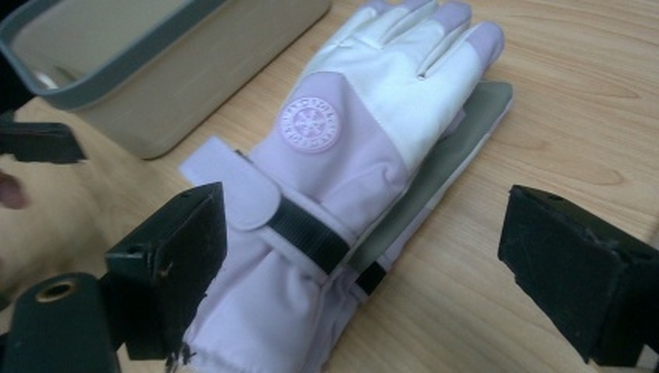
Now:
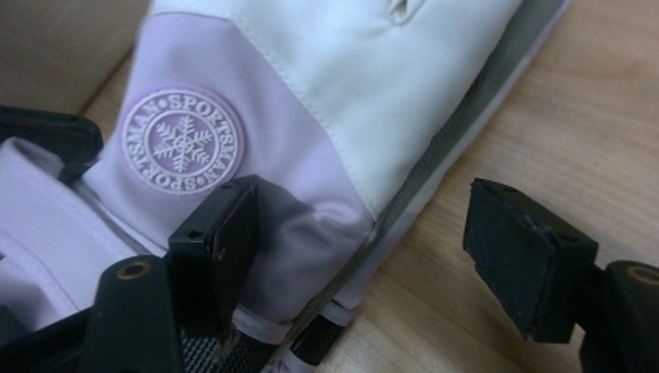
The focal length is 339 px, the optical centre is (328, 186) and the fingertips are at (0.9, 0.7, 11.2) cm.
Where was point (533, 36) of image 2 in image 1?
[491, 122]
